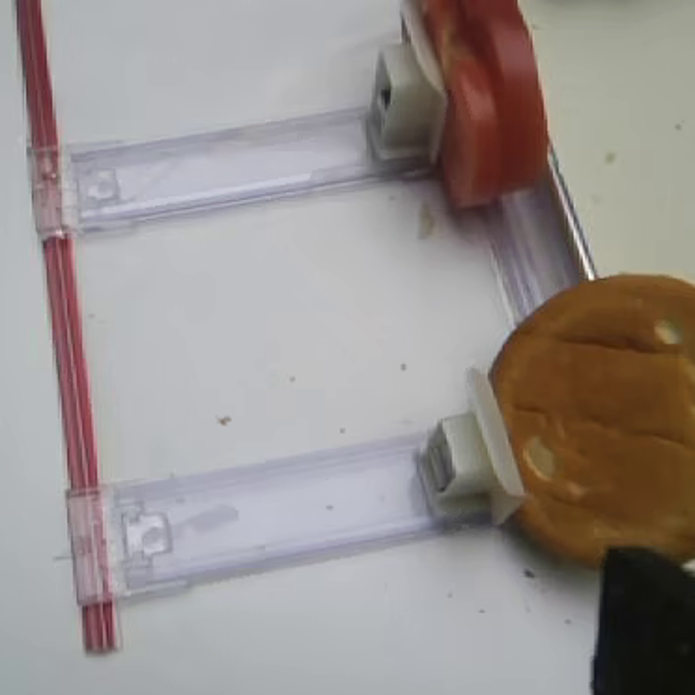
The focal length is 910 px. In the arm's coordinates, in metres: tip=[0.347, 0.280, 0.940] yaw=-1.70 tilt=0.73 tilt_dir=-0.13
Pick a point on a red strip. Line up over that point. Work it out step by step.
Red strip: at (101, 636)
Where the gripper would land: (266, 690)
Offset right in the picture ≈ -0.054 m
Offset up in the picture ≈ 0.017 m
Picture right, in the arm's axes = (cos(yaw), sin(yaw)) = (cos(-1.70), sin(-1.70)) = (-0.129, -0.992)
Picture up, in the arm's axes = (-sin(yaw), cos(yaw)) = (0.992, -0.129)
Move = offset right · picture right + offset up · picture up = -0.054 · (-0.129, -0.992) + 0.017 · (0.992, -0.129) = (0.024, 0.051) m
Goal = tip + move = (0.347, 0.280) + (0.024, 0.051) = (0.371, 0.331) m
Distance to move = √(0.024² + 0.051²) = 0.056 m
Lined up before the move (within 0.02 m)? 0.056 ≥ 0.02, so no
